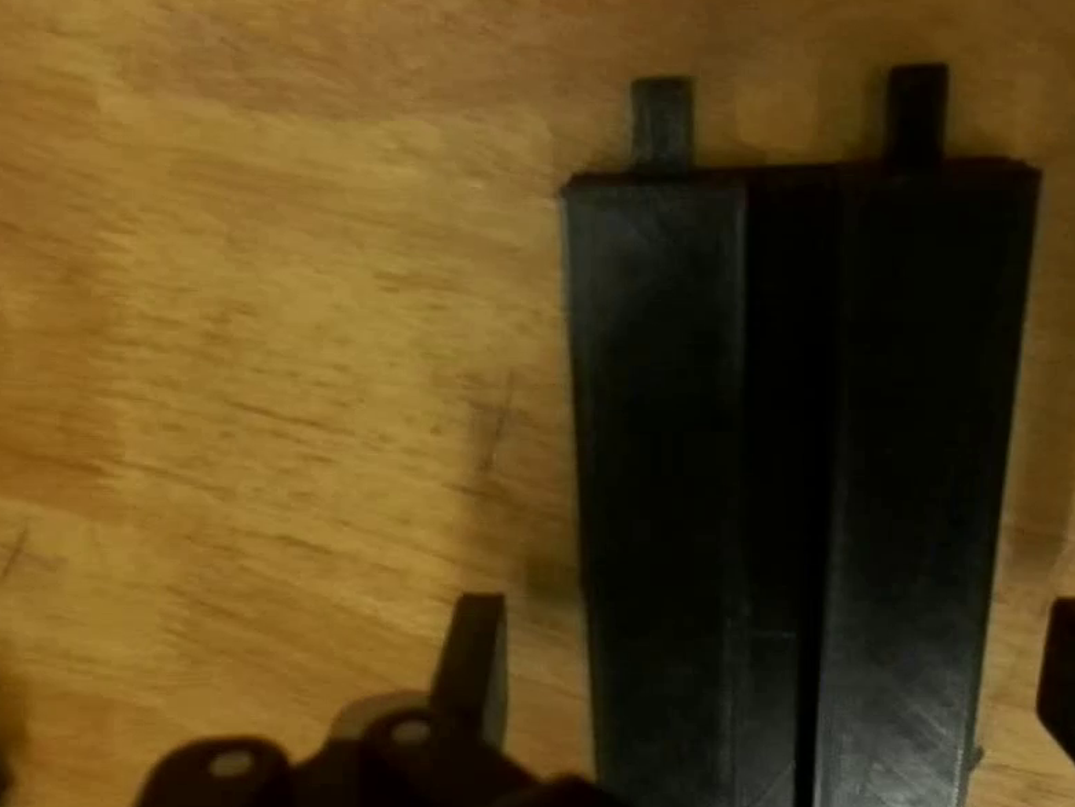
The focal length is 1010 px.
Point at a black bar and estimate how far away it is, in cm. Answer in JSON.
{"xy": [784, 499], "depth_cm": 15.5}
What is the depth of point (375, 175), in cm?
15.6
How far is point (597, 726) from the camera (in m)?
0.177
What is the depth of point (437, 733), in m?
0.113
